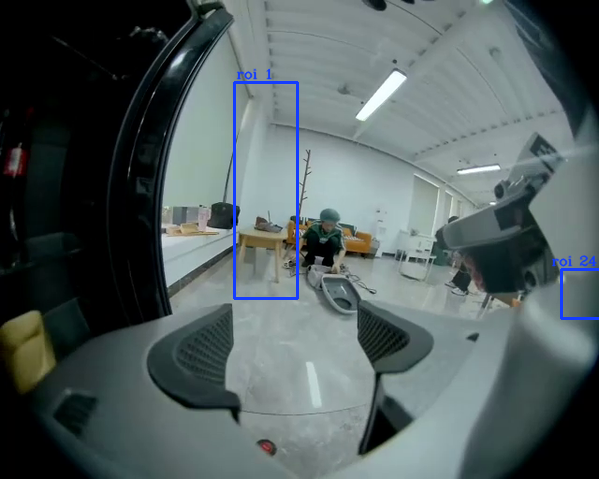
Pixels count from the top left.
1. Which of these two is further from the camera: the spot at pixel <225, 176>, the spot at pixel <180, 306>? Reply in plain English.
The spot at pixel <225, 176> is farther.
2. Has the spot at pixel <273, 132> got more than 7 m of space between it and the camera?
nope
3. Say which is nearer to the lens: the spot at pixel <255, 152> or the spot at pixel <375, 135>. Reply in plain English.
Looks like the spot at pixel <255, 152>.
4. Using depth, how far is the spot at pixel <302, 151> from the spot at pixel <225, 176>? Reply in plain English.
Approximately 2.01 m.
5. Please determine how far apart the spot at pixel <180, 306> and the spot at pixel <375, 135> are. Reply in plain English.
Close to 4.48 m.
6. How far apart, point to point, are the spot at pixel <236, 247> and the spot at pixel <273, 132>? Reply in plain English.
Close to 2.76 m.
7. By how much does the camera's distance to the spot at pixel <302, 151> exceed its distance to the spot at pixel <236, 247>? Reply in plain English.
About 0.82 m.
